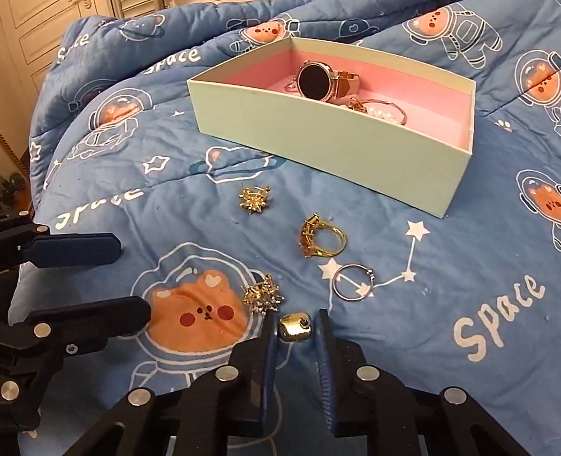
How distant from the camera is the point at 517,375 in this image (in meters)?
0.088

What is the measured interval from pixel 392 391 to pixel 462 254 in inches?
4.06

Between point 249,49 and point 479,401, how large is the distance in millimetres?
376

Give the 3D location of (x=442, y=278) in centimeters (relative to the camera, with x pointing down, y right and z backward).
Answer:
(2.5, 8.2, -12.9)

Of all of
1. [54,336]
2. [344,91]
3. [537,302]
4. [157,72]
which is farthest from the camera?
[157,72]

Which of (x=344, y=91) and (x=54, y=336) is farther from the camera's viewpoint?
(x=344, y=91)

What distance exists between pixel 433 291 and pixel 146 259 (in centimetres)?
15.0

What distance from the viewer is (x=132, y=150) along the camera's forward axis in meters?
0.212

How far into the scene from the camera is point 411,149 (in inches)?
5.38

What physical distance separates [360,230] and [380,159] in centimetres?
4.2

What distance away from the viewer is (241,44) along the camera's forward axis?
0.949 ft

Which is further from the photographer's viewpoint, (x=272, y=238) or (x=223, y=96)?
(x=223, y=96)

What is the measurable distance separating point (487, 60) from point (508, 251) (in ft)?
0.778

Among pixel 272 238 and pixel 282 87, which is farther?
pixel 282 87

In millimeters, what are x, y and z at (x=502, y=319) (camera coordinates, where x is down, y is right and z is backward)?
(45, 111, -108)

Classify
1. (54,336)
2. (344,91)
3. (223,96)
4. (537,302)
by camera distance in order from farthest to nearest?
(344,91) > (223,96) > (537,302) > (54,336)

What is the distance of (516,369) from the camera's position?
3.54 inches

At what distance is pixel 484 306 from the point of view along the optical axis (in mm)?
115

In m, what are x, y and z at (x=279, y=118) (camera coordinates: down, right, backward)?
(-0.069, -0.001, -0.174)

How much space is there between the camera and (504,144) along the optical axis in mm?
206

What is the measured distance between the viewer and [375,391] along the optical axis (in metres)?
0.068

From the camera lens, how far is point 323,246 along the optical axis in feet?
0.489

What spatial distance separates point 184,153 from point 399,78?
21.1 centimetres
